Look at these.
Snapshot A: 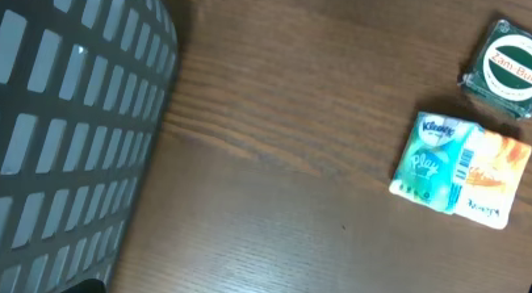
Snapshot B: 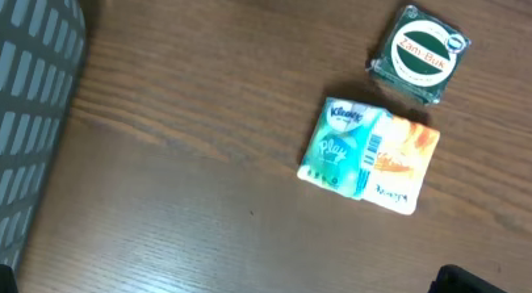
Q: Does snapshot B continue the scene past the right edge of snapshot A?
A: Yes.
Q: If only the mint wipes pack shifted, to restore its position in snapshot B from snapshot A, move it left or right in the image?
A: Left.
